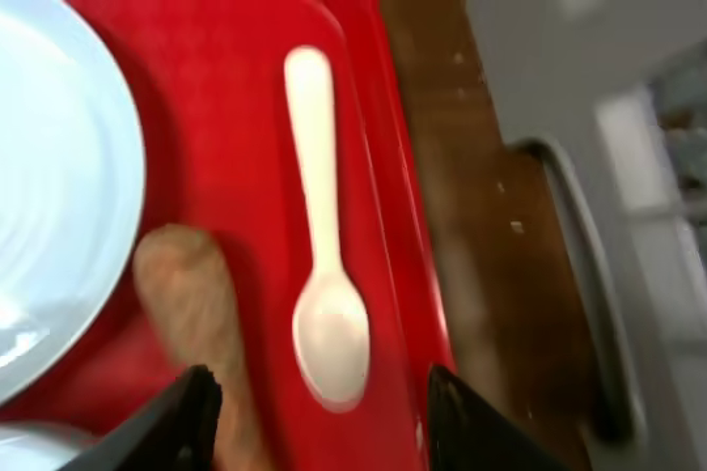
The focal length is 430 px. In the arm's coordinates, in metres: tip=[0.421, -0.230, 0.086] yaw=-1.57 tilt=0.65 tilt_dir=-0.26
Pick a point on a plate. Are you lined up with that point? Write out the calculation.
Plate: at (24, 149)
Where the gripper would land, going straight down: (281, 350)
Gap right in the image ≈ -0.107 m
Gap up in the image ≈ 0.079 m
Image right, in the arm's axes = (cos(yaw), sin(yaw)) = (cos(-1.57), sin(-1.57)) = (0.001, -1.000)
Image up, in the arm's axes = (-sin(yaw), cos(yaw)) = (1.000, 0.001)
Move = gap right · image right + gap up · image up = -0.107 · (0.001, -1.000) + 0.079 · (1.000, 0.001) = (0.079, 0.107) m
Target = tip + move = (0.421, -0.230) + (0.079, 0.107) = (0.500, -0.123) m
Length of the move = √(0.079² + 0.107²) = 0.133 m
Lined up (within 0.02 m)? 0.133 ≥ 0.02, so no
